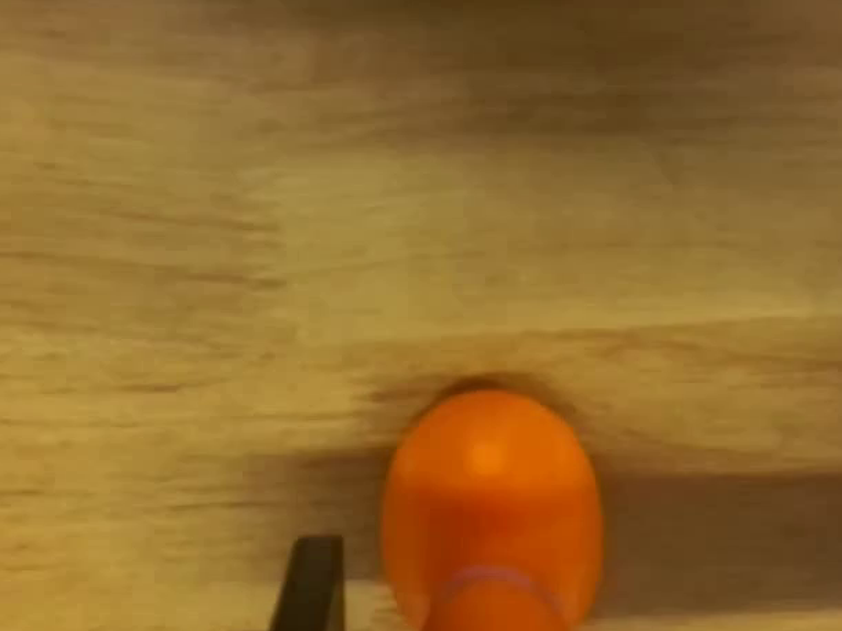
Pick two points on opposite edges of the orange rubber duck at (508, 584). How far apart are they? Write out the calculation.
Real size ≈ 3.4 cm
Edges: (389, 584), (597, 584)
Apparent size = 597 − 389 = 208 px
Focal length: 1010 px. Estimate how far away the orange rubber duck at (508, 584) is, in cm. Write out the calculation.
Distance from the camera = focal length × real size ÷ apparent size = 1010 × 3.4 ÷ 208 = 16.5 cm
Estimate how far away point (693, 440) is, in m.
0.173
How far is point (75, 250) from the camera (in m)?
0.162
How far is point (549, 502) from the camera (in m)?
0.157
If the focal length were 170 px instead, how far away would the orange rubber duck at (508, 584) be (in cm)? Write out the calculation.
Distance from the camera = focal length × real size ÷ apparent size = 170 × 3.4 ÷ 208 = 2.8 cm
